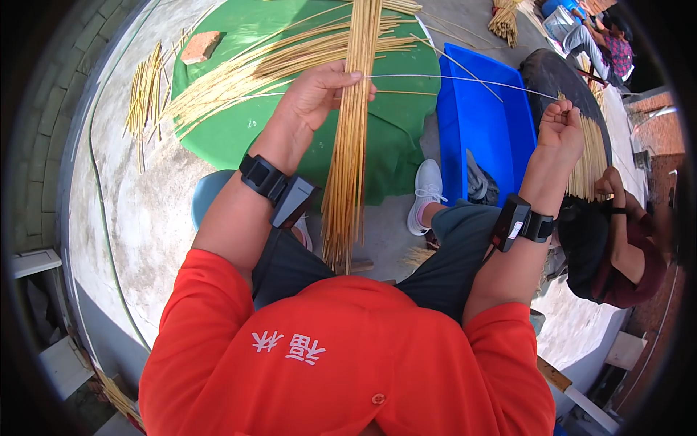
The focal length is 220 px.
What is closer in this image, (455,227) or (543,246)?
(543,246)

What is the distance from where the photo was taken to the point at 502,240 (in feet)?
0.733

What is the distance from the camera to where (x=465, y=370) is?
15.9cm

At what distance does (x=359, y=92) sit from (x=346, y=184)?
14.4cm

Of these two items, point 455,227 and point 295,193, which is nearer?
point 295,193

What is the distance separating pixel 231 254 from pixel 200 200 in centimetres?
10.6

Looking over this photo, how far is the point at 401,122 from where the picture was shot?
1.739ft

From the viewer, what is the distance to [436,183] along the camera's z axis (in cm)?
69.0

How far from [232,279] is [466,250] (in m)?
0.340

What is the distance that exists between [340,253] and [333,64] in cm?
34.8

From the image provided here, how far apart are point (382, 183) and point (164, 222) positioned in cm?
86.0

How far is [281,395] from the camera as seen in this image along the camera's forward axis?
0.128 metres

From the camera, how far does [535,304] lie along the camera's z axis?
0.798 metres

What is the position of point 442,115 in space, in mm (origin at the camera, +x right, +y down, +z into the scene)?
(342, -368, 715)

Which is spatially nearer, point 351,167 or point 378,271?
point 351,167

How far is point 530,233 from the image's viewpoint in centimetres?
20.9

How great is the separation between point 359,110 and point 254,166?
0.152m

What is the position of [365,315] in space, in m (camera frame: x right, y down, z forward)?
(0.018, 0.114, 0.235)

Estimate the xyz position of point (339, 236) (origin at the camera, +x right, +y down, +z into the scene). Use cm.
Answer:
(-2.0, 4.0, 41.7)

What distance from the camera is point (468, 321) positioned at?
0.267m

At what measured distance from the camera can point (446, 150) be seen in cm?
71.0

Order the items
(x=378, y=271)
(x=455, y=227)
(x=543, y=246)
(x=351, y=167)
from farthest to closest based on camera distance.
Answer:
(x=378, y=271) > (x=455, y=227) > (x=351, y=167) > (x=543, y=246)

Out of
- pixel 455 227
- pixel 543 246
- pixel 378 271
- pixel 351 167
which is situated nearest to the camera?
pixel 543 246
